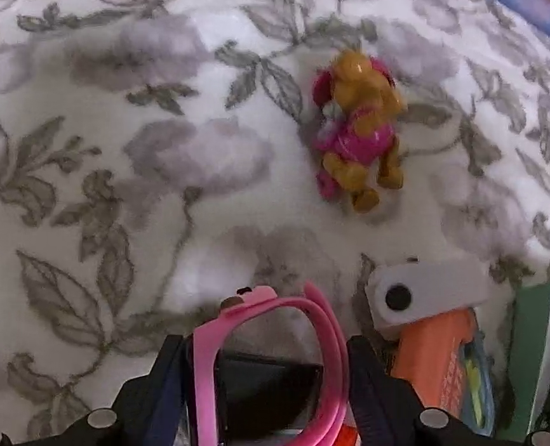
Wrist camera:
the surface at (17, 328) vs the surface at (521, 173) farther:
The surface at (521, 173).
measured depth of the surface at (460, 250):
19.2cm.
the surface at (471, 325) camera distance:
14.2cm.
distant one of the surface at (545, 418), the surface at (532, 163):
The surface at (532, 163).
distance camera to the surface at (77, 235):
16.1cm.
